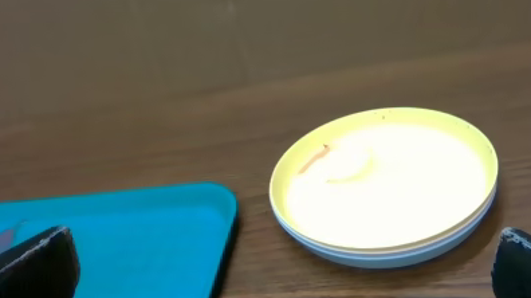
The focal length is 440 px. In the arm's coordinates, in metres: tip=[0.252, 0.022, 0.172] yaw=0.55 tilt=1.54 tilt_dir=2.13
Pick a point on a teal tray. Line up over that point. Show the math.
Teal tray: at (154, 234)
Where the gripper would land: below the picture
Error right in the picture: about -0.162 m
Error up in the picture: about 0.220 m
Picture right, in the arm's axes = (cos(yaw), sin(yaw)) = (cos(0.55), sin(0.55)) = (0.853, 0.523)
Picture up, in the arm's axes = (-sin(yaw), cos(yaw)) = (-0.523, 0.853)
Move = error right * picture right + error up * picture up = -0.162 * (0.853, 0.523) + 0.220 * (-0.523, 0.853) = (-0.253, 0.103) m
Target = tip + move = (0.252, 0.022) + (-0.253, 0.103) = (-0.001, 0.125) m
Length of the move = sqrt((-0.253)^2 + 0.103^2) = 0.273 m
Already lined up (within 0.02 m)? 0.273 >= 0.02, so no
